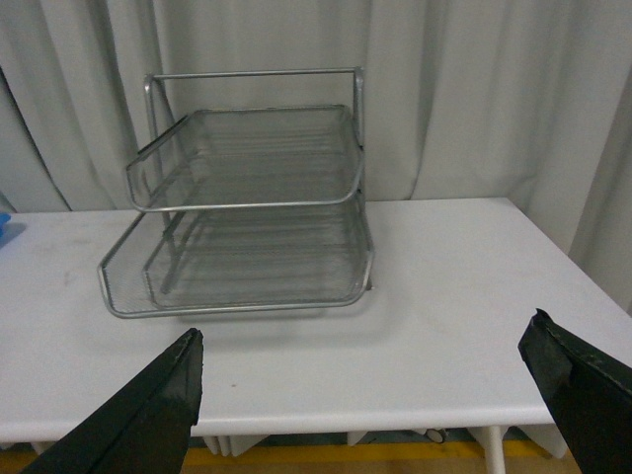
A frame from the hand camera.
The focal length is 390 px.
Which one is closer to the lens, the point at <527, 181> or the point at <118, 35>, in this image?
point at <118, 35>

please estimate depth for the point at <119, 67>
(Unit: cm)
59.7

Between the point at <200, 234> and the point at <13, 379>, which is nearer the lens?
point at <13, 379>

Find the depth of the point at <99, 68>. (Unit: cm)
59.8

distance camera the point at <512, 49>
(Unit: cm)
58.2

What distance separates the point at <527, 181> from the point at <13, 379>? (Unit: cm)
82.0

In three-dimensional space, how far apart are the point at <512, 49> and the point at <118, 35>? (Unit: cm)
58.3

